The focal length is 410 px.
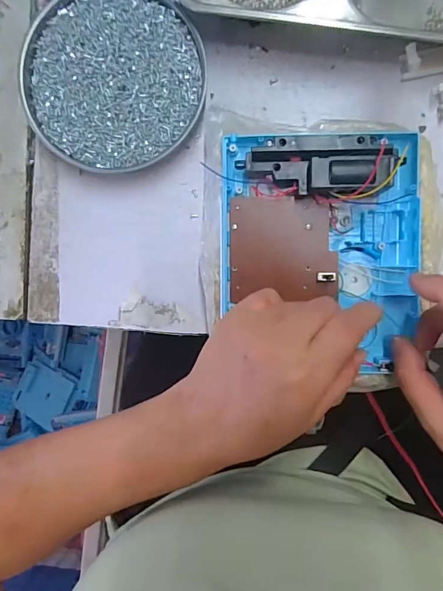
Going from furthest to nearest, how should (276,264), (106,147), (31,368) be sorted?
(31,368) > (106,147) > (276,264)

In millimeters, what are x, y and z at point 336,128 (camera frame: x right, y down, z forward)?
(81, -117, 281)

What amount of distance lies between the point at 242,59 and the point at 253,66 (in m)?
0.010

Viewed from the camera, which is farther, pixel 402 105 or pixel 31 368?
pixel 31 368

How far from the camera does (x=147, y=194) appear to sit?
0.326 metres

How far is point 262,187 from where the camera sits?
0.937 feet

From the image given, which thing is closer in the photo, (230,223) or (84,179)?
(230,223)

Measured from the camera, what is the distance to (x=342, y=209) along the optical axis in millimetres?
281

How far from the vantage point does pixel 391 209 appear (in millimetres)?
276

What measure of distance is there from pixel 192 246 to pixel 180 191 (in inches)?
1.71

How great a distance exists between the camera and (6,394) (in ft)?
3.277

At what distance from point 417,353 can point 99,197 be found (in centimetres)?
26.0

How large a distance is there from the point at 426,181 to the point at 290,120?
4.41 inches

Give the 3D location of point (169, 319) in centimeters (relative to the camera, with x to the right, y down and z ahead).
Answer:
(-4.1, 1.9, 33.1)

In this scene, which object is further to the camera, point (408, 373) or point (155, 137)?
point (155, 137)

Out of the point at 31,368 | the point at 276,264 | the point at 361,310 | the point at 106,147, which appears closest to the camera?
the point at 361,310

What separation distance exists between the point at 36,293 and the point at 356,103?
29.6cm

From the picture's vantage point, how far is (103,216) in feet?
1.089

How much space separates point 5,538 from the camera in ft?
0.830

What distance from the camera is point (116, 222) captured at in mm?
330

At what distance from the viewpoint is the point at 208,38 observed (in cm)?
30.9

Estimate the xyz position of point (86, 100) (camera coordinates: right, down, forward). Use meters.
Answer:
(-0.103, -0.149, 0.314)

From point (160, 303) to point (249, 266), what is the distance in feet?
0.287
